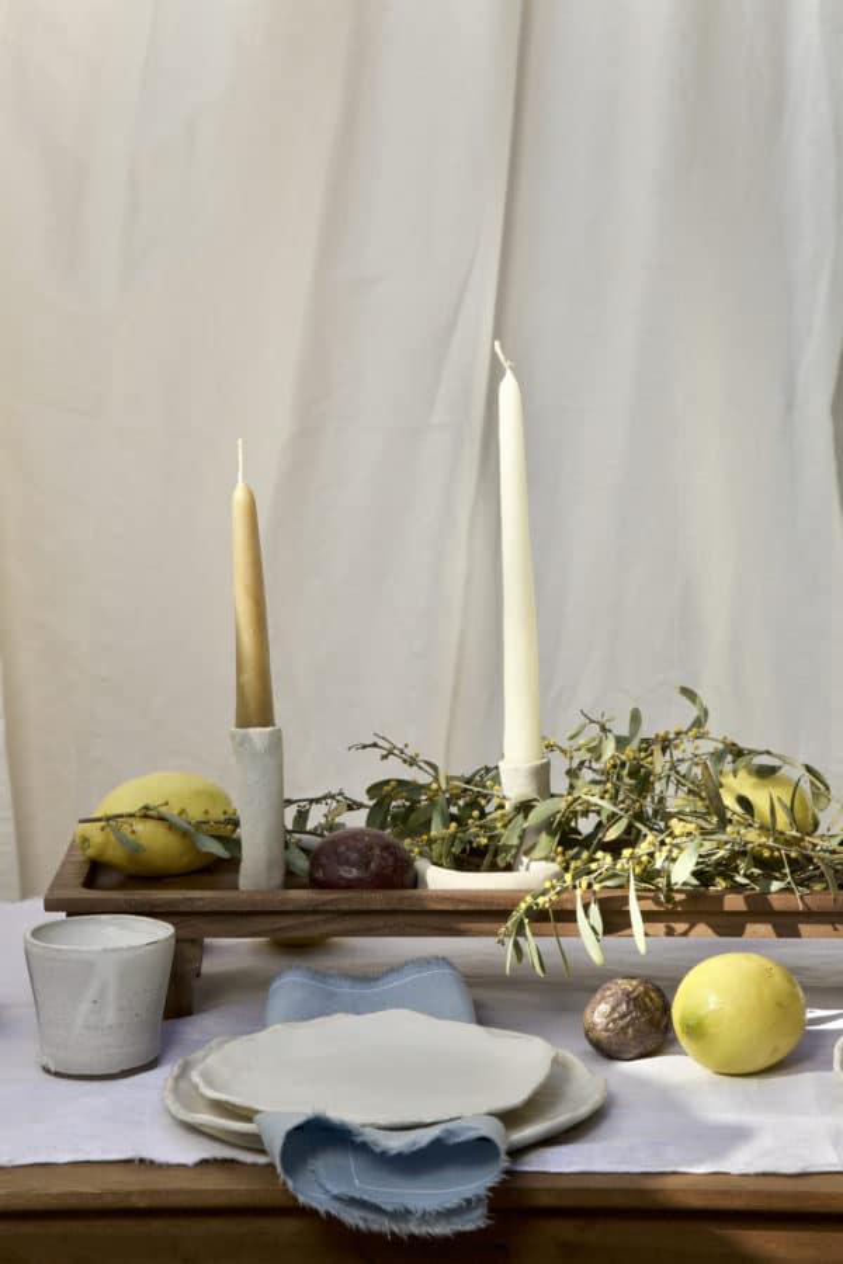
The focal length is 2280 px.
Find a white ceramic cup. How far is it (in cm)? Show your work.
Position in the image: (100, 992)
Edges: (90, 1075), (107, 913)
Span in the image = sqrt((107 - 90)^2 + (1075 - 913)^2) = 163 px
Actual span ≈ 9.7 cm
Depth = focal length * actual span / span in the image = 2280 * 9.7 / 163 = 135.7 cm
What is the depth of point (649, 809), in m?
1.525
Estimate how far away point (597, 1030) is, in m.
1.400
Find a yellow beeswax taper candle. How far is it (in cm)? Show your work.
Position in the image: (249, 611)
Edges: (240, 440), (257, 726)
Span in the image = sqrt((257 - 240)^2 + (726 - 440)^2) = 287 px
Actual span ≈ 18.4 cm
Depth = focal length * actual span / span in the image = 2280 * 18.4 / 287 = 146.2 cm
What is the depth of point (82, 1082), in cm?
136.4
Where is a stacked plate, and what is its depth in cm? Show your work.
Position in the image: (384, 1077)
Edges: (169, 1077), (603, 1082)
Span in the image = sqrt((603 - 169)^2 + (1082 - 1077)^2) = 434 px
Actual span ≈ 25.1 cm
Depth = focal length * actual span / span in the image = 2280 * 25.1 / 434 = 131.9 cm
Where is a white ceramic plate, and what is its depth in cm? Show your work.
Position in the image: (519, 1124)
Edges: (165, 1103), (603, 1098)
Span in the image = sqrt((603 - 165)^2 + (1103 - 1098)^2) = 438 px
Actual span ≈ 24.9 cm
Depth = focal length * actual span / span in the image = 2280 * 24.9 / 438 = 129.6 cm
